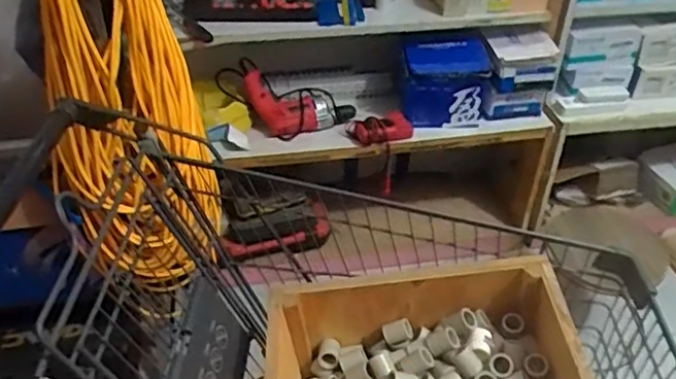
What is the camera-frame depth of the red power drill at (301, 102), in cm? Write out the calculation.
Opposite edges: (243, 82), (355, 116)
Real size parallel to the image plane ≈ 30.1 cm
Apparent size = √((355 - 243)² + (116 - 82)²) = 117 px
Focal length ≈ 620 px
Distance from the camera = focal length × real size / apparent size = 620 × 30.1 / 117 = 159.5 cm
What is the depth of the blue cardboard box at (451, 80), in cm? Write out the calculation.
Opposite edges: (450, 32), (450, 127)
Real size parallel to the image plane ≈ 24.5 cm
Apparent size = 127 - 32 = 95 px
Distance from the camera = focal length × real size / apparent size = 620 × 24.5 / 95 = 159.9 cm
